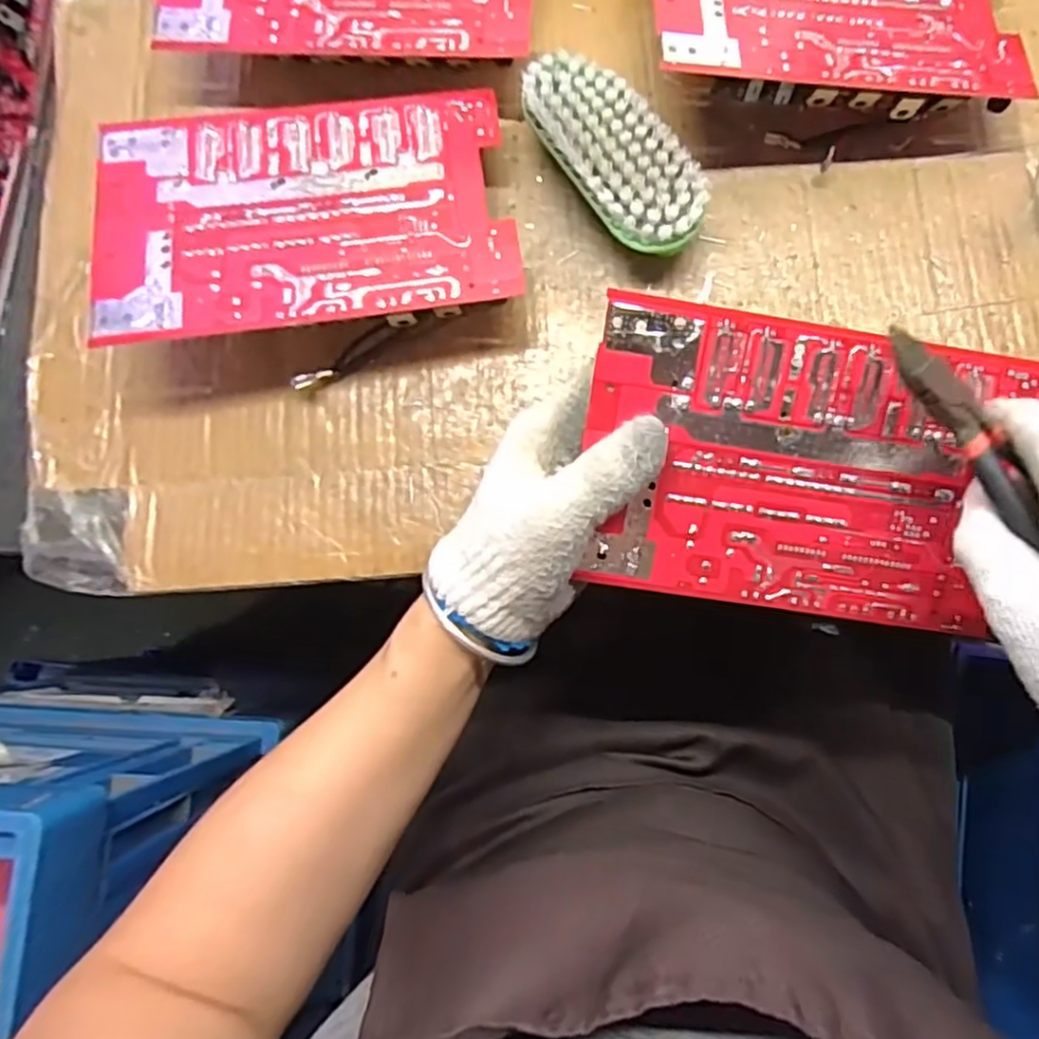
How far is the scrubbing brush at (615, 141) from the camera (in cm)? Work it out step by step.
Edge pixels: (543, 53), (689, 244)
Real span across the view ≈ 12.9 cm
Apparent span = √((689 - 543)² + (244 - 53)²) = 240 px
Focal length ≈ 710 px
Distance = focal length × real span / apparent span = 710 × 12.9 / 240 = 38.2 cm
